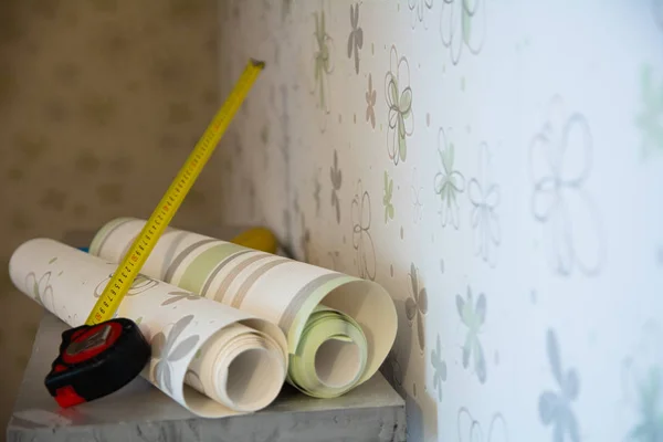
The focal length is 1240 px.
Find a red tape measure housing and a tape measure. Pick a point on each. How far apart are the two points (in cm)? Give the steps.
Red tape measure housing: pixel (96, 361), depth ≈ 106.6 cm
Tape measure: pixel (122, 338), depth ≈ 108.8 cm
Difference across the image ≈ 2.6 cm
Depth difference = 108.8 - 106.6 = 2.2 cm
Total distance = sqrt(difference across the image^2 + depth difference^2) = sqrt(2.6^2 + 2.2^2) = 3.4 cm
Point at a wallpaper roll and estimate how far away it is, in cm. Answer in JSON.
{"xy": [277, 295], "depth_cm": 115.1}
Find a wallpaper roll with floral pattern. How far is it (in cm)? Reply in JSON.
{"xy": [168, 330], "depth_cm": 111.1}
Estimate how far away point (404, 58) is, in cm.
117.8
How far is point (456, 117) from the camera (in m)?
1.05
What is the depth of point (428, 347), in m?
1.15
